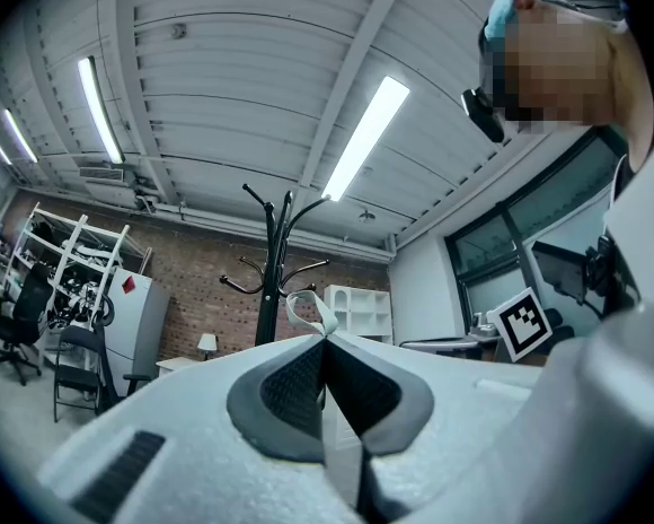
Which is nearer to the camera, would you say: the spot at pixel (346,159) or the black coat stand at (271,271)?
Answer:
the black coat stand at (271,271)
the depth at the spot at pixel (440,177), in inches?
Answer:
approx. 66.7 in
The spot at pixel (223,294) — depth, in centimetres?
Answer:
approx. 206.2 cm
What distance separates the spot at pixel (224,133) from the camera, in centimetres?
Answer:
approx. 128.4 cm
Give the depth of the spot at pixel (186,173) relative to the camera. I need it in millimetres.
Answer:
approx. 1672 mm
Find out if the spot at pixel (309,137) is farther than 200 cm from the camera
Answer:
nope
